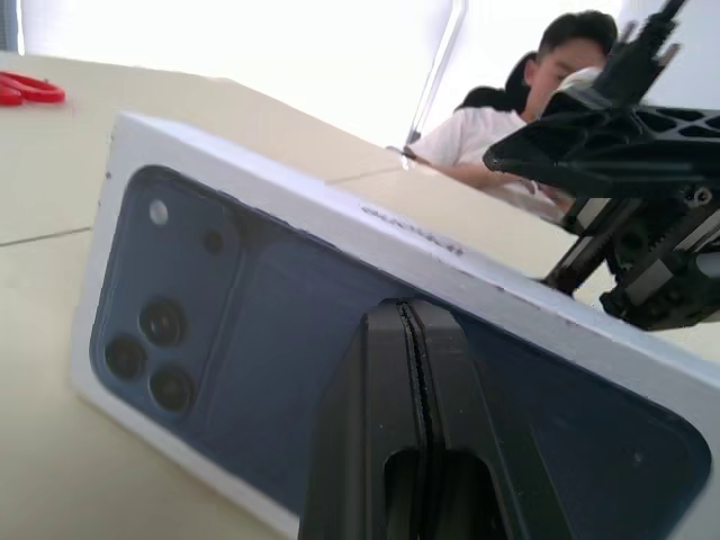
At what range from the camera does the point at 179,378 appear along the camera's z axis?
127mm

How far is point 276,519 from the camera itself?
125mm

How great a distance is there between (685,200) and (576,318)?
0.07 metres

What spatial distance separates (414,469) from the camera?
0.06m

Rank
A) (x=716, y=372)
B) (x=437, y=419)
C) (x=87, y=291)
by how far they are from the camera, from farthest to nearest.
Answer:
(x=87, y=291) > (x=716, y=372) > (x=437, y=419)

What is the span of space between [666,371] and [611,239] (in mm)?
67

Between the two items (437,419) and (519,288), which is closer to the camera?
(437,419)

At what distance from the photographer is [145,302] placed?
12.6 cm

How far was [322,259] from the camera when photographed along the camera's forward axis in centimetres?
10.9

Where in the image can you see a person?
[506, 128]

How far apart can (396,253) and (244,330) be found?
0.152 feet

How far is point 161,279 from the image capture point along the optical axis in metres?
0.12

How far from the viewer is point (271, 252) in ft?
0.37

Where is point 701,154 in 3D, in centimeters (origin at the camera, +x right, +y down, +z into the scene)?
(9.1, -3.2, 11.6)

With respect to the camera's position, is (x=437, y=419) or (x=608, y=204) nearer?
(x=437, y=419)

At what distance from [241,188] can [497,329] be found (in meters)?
0.07

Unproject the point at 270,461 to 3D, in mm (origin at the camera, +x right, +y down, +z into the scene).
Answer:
(-24, 51, 120)

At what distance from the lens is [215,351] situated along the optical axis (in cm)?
12.2
